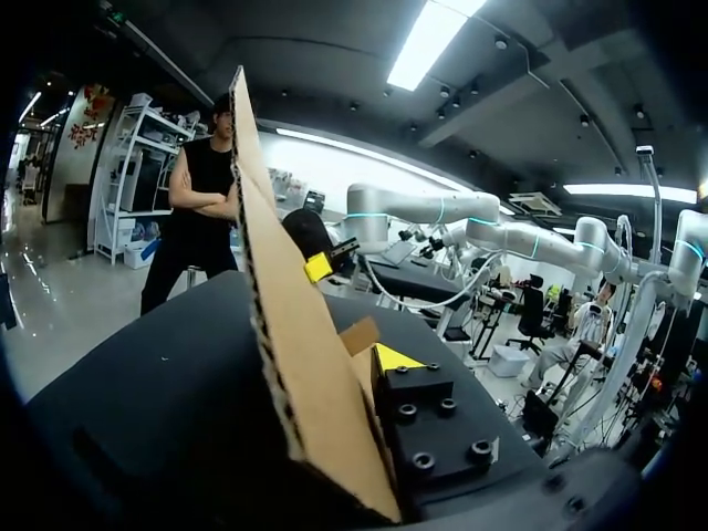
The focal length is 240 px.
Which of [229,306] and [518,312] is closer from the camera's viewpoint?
[229,306]

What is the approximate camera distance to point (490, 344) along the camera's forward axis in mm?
2740

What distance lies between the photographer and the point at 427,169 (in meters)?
4.585

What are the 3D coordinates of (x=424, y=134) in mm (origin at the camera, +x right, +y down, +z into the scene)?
(1314, -2416, 3908)

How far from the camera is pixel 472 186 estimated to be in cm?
468.2

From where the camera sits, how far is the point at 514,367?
1756 mm

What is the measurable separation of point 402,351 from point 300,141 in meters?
5.039

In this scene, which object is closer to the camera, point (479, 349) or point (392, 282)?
point (392, 282)

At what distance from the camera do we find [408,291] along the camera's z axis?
4.565ft

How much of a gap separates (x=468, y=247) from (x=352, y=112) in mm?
4018

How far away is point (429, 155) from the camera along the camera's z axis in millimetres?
4441

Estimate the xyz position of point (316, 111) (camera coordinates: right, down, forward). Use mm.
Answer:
(-793, -3028, 4026)

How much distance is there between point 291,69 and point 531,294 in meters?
5.012

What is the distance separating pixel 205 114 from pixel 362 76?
3.060m

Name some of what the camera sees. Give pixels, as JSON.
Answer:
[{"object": "panel", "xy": [289, 333]}]

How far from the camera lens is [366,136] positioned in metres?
4.244

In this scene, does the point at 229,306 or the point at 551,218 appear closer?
the point at 229,306

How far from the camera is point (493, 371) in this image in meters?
1.841
